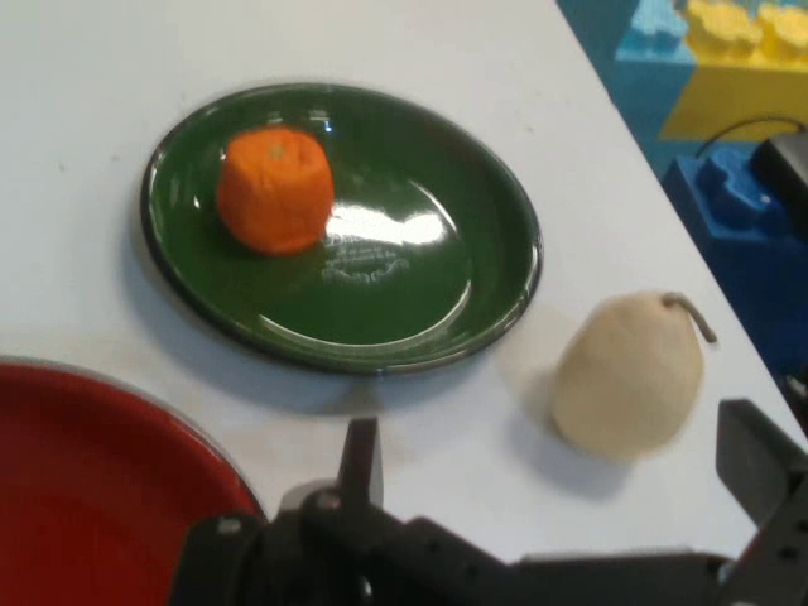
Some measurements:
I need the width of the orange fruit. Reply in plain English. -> The orange fruit is approximately 2.5 in in width.
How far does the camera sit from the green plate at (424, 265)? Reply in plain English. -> The image puts the green plate at (424, 265) at a depth of 17.8 in.
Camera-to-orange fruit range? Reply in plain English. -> The camera sees the orange fruit at a depth of 15.9 in.
